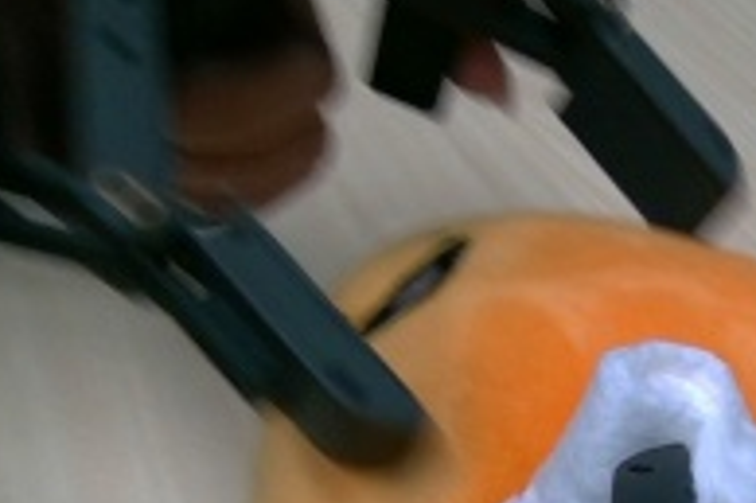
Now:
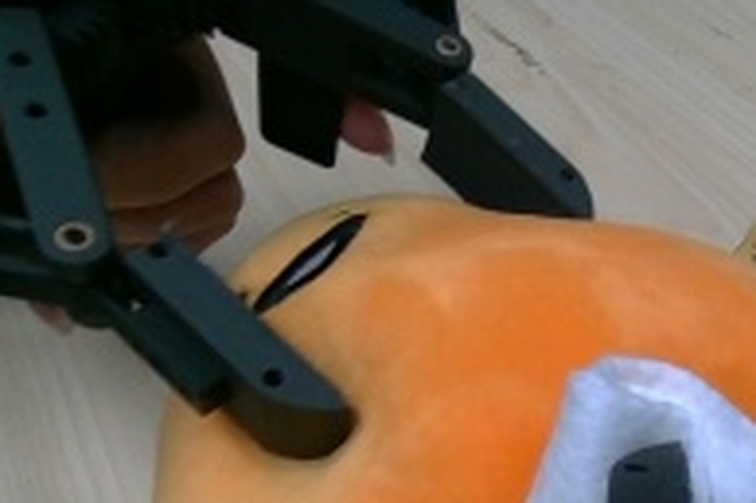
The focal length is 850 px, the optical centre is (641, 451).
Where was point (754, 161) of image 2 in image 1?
out of view
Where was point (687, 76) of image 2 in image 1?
[750, 135]
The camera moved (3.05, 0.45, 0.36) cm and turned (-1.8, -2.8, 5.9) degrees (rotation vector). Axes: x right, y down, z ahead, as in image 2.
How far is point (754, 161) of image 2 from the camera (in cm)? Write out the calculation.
Same point in image 1: out of view, so can't triangulate
Depth by eye ≈ 31.3 cm
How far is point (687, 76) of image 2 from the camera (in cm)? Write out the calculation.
Same point in image 1: (750, 135)
Lens distortion: small
With the camera's turn undone = (750, 135) rotated by (1.8, 2.8, -5.9) degrees = (759, 90)
Shift in x = 759 − 687 = 72 px
Pixels from centre = 759 − 641 = 118 px
Depth = (focal length × move right − pixels from centre × move ahead) / shift = (850 × 3.05 − 118 × 0.36) / 72 = (2592.5 − 42.48) / 72 = 2550.02 / 72 = 35.4 cm
